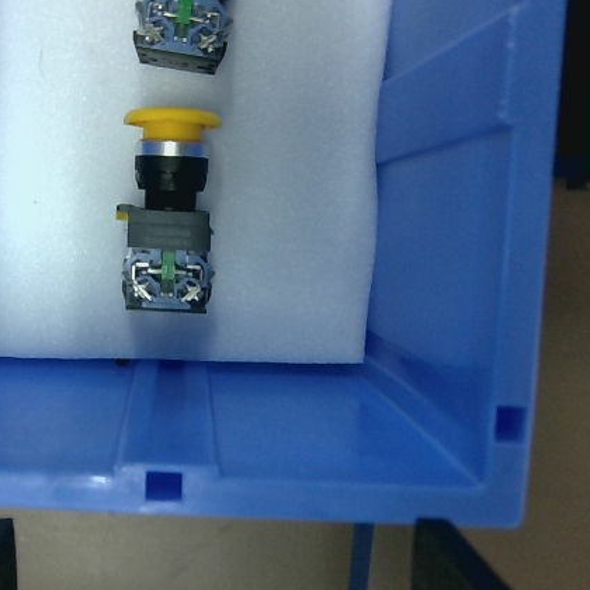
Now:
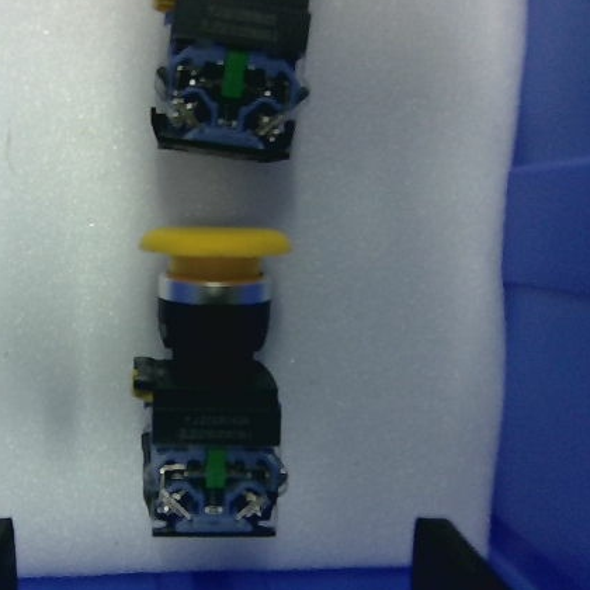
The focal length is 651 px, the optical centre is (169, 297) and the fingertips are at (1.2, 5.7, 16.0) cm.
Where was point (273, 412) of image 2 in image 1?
[205, 229]
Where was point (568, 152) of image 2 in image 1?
[417, 59]
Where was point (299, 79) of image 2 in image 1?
[227, 11]
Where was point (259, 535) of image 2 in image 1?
[195, 312]
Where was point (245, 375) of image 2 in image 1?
[189, 206]
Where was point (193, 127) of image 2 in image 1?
[158, 41]
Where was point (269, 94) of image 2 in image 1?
[207, 22]
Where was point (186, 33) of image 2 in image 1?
out of view
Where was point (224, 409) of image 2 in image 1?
[173, 225]
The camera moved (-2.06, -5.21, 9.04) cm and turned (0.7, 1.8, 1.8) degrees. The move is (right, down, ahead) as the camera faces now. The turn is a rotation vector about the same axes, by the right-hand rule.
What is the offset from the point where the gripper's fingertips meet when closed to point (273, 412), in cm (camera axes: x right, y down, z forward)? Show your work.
Same point in image 1: (205, 229)
Lens distortion: small
Corrected for the turn = (205, 229) rotated by (-0.7, -1.8, -1.8) degrees = (182, 236)
Disparity in y = 236 − 412 = -176 px
Pixels from centre = 236 − 297 = -61 px
Depth = (focal length × move down − pixels from centre × move ahead) ÷ disparity = (651 × (-5.21) − (-61) × 9.04) ÷ (-176) = (-3391.71 − (-551.44)) ÷ (-176) = -2840.27 ÷ (-176) = 16.1 cm
Right of the camera = (x − centre x) × depth ÷ focal length = (273 − 169) × 16.1 ÷ 651 = 2.6 cm
Down from the camera = (y − centre y) × depth ÷ focal length = (412 − 297) × 16.1 ÷ 651 = 2.8 cm
Offset = (right, down, depth) − fingertips = (2.6, 2.8, 16.1) − (1.2, 5.7, 16.0) = (1.4, -2.9, 0.1) cm
Would the fingertips close on that exact spot? no
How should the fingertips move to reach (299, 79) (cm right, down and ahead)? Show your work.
Same point in image 1: (227, 11)
Lens distortion: small
Corrected for the turn = (227, 11) rotated by (-0.7, -1.8, -1.8) degrees = (197, 20)
Disparity in x = 197 − 299 = -102 px
Pixels from centre = 197 − 169 = 28 px
Depth = (focal length × move right − pixels from centre × move ahead) ÷ disparity = (651 × (-2.06) − 28 × 9.04) ÷ (-102) = (-1341.06 − 253.12) ÷ (-102) = -1594.18 ÷ (-102) = 15.6 cm
Right of the camera = (x − centre x) × depth ÷ focal length = (299 − 169) × 15.6 ÷ 651 = 3.1 cm
Down from the camera = (y − centre y) × depth ÷ focal length = (79 − 297) × 15.6 ÷ 651 = -5.2 cm
Offset = (right, down, depth) − fingertips = (3.1, -5.2, 15.6) − (1.2, 5.7, 16.0) = (1.9, -10.9, -0.4) cm
Would the fingertips close on that exact spot? no
